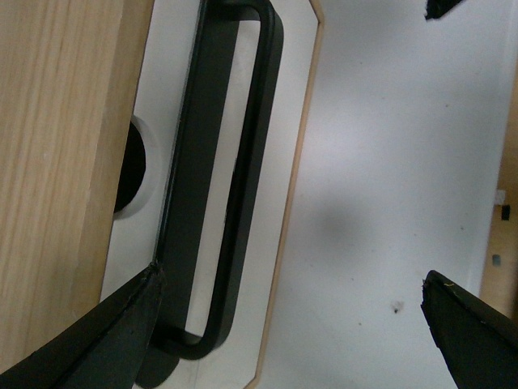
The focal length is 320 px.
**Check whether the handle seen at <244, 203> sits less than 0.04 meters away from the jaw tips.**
no

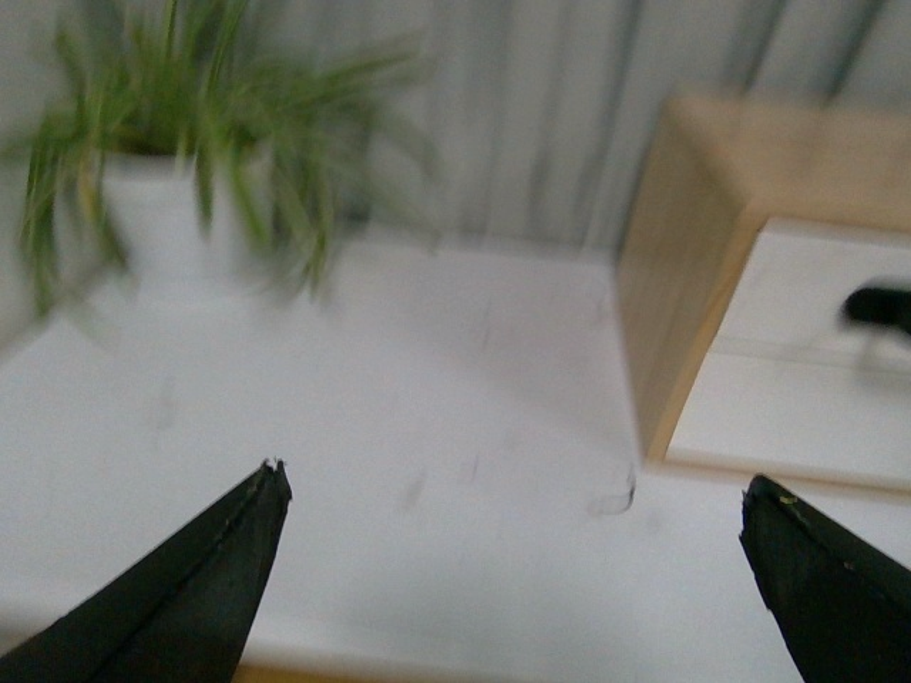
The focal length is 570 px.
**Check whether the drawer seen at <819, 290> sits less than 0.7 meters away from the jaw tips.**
yes

